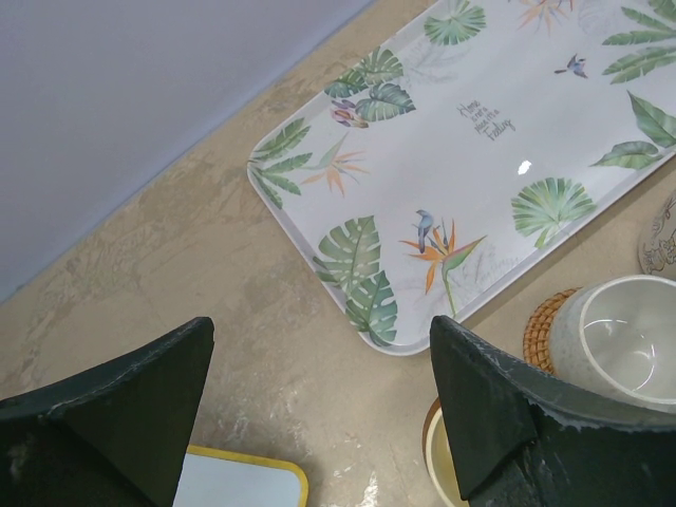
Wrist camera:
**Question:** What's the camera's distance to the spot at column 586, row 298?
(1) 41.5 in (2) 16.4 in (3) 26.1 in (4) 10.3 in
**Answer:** (4)

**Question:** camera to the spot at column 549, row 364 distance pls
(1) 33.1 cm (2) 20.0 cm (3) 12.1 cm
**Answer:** (1)

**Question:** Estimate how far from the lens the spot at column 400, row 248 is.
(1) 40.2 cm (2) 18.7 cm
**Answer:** (1)

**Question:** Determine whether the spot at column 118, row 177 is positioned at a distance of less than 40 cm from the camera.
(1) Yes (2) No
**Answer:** (2)

